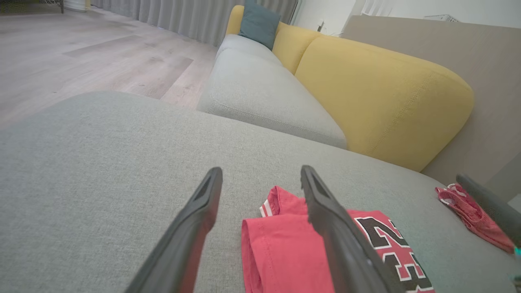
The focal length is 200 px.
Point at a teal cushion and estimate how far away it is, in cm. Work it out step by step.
Pixel: (259, 23)
Endpoints: (242, 19), (276, 28)
Apparent size = √((276 − 242)² + (28 − 19)²) = 35 px
Physical size ≈ 43.1 cm
Distance = focal length × physical size ÷ apparent size = 200 × 43.1 ÷ 35 = 246.3 cm
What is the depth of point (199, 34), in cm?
321.0
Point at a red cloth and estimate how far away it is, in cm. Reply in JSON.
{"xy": [285, 259], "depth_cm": 18.8}
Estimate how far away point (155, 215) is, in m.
0.208
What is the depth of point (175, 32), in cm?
315.1
